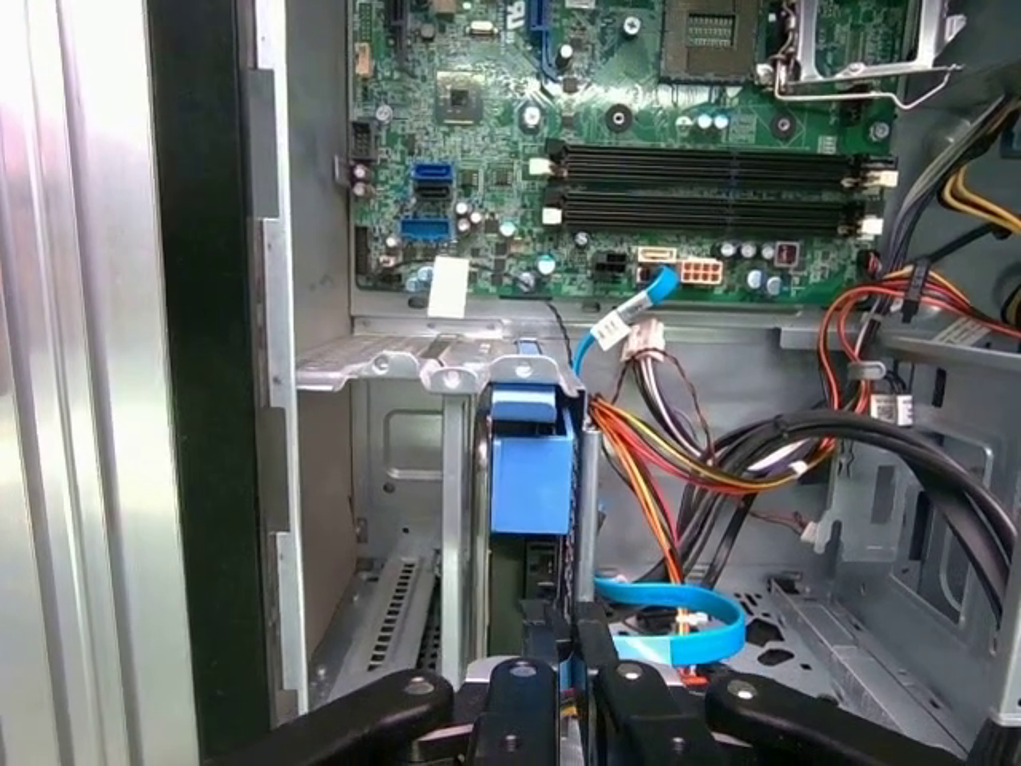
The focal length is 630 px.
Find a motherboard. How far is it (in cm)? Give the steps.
Pixel: (579, 147)
Edge pixels: (350, 153), (887, 153)
Apparent size = 887 - 350 = 537 px
Actual size: about 24.3 cm
Depth = focal length * actual size / apparent size = 630 * 24.3 / 537 = 28.5 cm
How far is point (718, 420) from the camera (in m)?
0.32
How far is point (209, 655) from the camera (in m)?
0.16
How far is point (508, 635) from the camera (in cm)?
17.9
